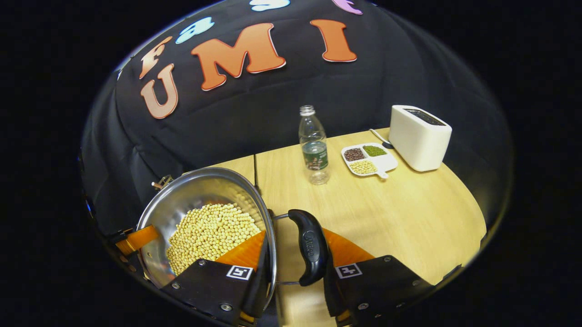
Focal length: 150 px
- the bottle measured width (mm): 56
